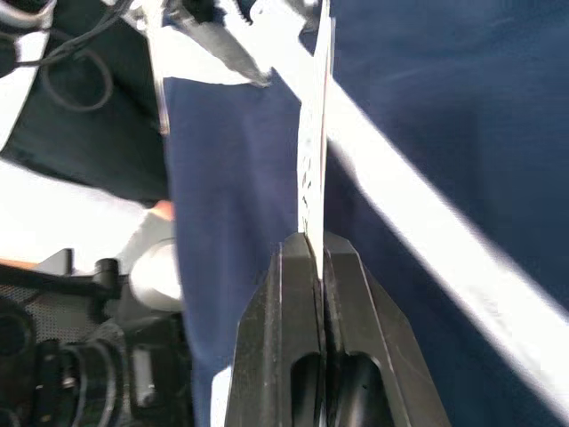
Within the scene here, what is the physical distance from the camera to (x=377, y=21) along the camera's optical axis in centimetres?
15.4

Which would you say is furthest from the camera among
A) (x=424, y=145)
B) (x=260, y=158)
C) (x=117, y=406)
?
(x=117, y=406)

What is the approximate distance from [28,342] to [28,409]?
0.048m

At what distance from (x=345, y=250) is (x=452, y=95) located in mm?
81

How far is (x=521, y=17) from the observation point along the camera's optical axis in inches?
4.73

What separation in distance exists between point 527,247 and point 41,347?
1.110 feet

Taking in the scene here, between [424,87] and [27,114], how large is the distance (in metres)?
0.686

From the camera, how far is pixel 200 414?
6.46 inches

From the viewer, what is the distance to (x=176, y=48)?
25.0cm

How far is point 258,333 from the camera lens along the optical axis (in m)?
0.063

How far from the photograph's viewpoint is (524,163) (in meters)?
0.103

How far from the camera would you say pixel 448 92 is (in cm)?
12.5

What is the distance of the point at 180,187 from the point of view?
21.8cm

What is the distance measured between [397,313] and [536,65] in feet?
0.327

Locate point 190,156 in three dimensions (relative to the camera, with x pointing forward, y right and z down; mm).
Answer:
(222, -56, -36)

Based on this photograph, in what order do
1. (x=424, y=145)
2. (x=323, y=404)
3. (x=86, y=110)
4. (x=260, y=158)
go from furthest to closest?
(x=86, y=110) > (x=260, y=158) > (x=424, y=145) > (x=323, y=404)

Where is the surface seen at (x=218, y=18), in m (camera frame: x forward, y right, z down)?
(0.226, -0.040, -0.126)

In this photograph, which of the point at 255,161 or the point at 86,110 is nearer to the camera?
the point at 255,161

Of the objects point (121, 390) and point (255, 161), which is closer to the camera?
point (255, 161)

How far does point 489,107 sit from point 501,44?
0.087 feet

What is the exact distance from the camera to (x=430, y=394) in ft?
0.178

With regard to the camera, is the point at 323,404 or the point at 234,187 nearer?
the point at 323,404

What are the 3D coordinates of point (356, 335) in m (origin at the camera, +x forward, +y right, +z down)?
(0.061, 0.013, 0.022)
